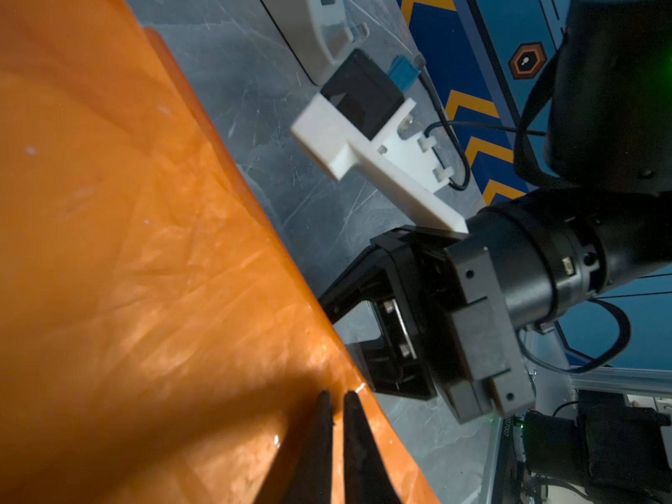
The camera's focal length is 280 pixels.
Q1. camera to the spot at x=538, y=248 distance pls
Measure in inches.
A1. 5.0

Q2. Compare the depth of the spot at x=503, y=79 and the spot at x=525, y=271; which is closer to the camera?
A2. spot at x=525, y=271

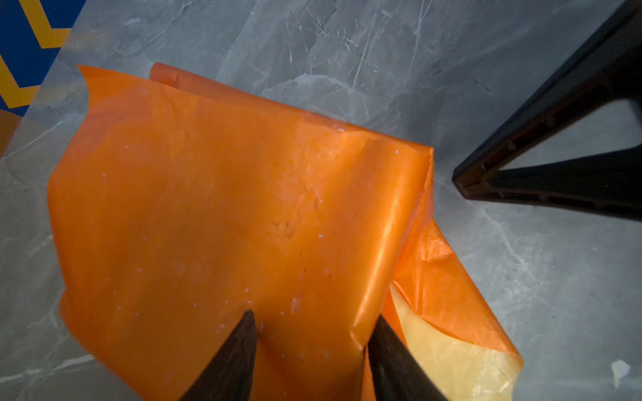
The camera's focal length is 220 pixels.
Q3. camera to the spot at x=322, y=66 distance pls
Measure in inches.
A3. 7.5

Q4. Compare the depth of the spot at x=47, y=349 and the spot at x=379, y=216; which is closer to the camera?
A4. spot at x=379, y=216

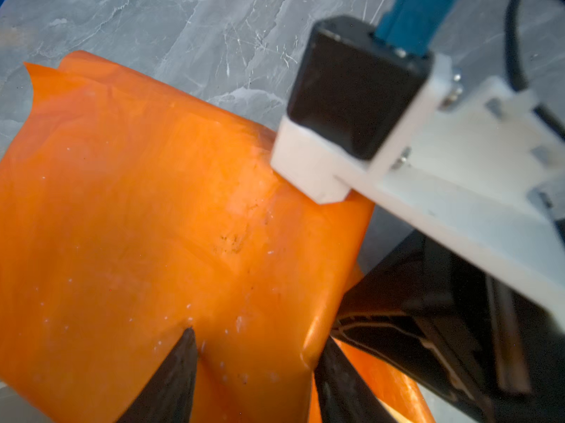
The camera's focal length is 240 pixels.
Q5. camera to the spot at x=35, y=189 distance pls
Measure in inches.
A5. 4.4

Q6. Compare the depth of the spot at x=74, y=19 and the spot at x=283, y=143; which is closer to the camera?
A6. spot at x=283, y=143

